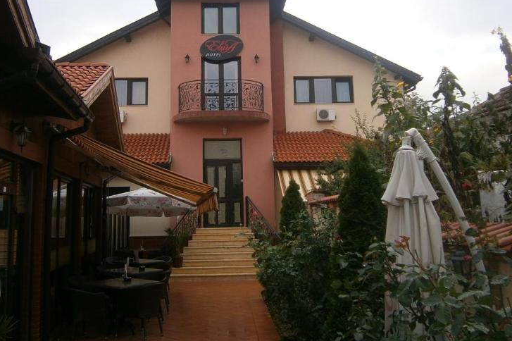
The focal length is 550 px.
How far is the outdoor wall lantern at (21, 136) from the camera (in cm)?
641.8
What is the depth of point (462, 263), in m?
4.816
